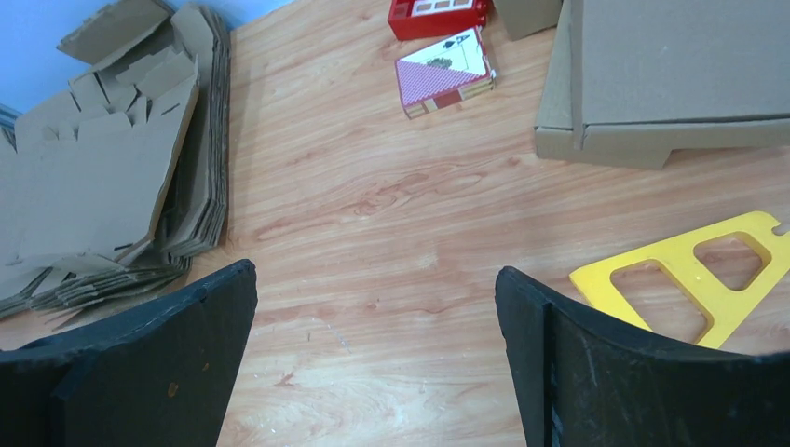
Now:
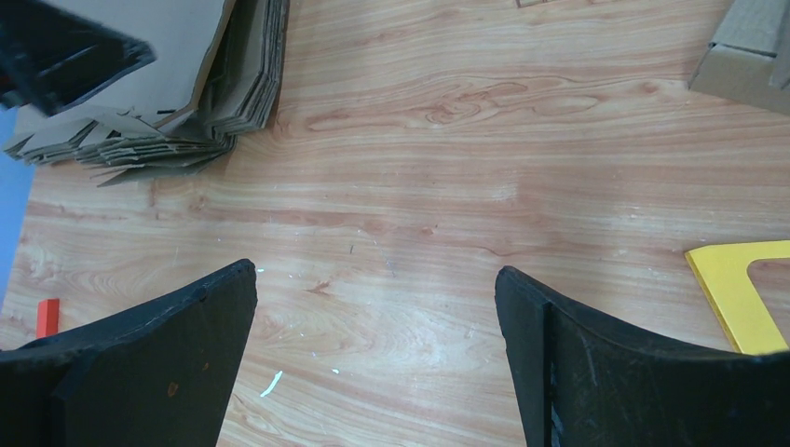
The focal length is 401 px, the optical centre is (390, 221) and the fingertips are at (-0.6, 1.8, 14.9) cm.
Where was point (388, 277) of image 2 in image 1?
[345, 354]
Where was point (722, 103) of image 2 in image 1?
[563, 164]
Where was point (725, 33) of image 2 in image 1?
[542, 119]
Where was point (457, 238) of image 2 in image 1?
[397, 306]
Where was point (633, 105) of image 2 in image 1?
[506, 175]
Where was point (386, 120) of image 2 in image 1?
[322, 220]
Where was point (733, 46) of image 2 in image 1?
[548, 126]
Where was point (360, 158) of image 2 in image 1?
[305, 256]
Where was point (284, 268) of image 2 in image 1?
[249, 369]
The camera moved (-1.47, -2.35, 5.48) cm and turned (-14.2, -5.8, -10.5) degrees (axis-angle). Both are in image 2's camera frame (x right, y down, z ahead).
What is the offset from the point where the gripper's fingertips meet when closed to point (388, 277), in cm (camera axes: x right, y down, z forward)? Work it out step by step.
Same point in image 1: (345, 354)
Lens distortion: small
Without the rotation = (345, 354) rotated by (14.2, 5.8, 10.5) degrees = (374, 244)
Disparity in y = 244 − 277 = -33 px
Pixels from centre = 244 − 221 = 23 px
Depth = (focal length × move down − pixels from centre × move ahead) ÷ disparity = (401 × (-2.35) − 23 × 5.48) ÷ (-33) = (-942.35 − 126.04) ÷ (-33) = -1068.39 ÷ (-33) = 32.4 cm
Right of the camera = (x − centre x) × depth ÷ focal length = (388 − 390) × 32.4 ÷ 401 = -0.2 cm
Down from the camera = (y − centre y) × depth ÷ focal length = (277 − 221) × 32.4 ÷ 401 = 4.5 cm
Offset = (right, down, depth) − fingertips = (-0.2, 4.5, 32.4) − (-0.6, 1.8, 14.9) = (0.4, 2.7, 17.5) cm
Would the fingertips close on that exact spot? no
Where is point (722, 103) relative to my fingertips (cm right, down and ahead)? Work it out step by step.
Same point in image 1: (563, 164)
Lens distortion: small
Without the rotation = (563, 164) rotated by (14.2, 5.8, 10.5) degrees = (644, 93)
Disparity in x = 644 − 722 = -78 px
Pixels from centre = 644 − 390 = 254 px
Depth = (focal length × move right − pixels from centre × move ahead) ÷ disparity = (401 × (-1.47) − 254 × 5.48) ÷ (-78) = (-589.47 − 1391.92) ÷ (-78) = -1981.39 ÷ (-78) = 25.4 cm
Right of the camera ≈ 21.3 cm
Down from the camera ≈ -7.5 cm
Offset = (right, down, depth) − fingertips = (21.3, -7.5, 25.4) − (-0.6, 1.8, 14.9) = (21.9, -9.3, 10.5) cm
Would the fingertips close on that exact spot? no
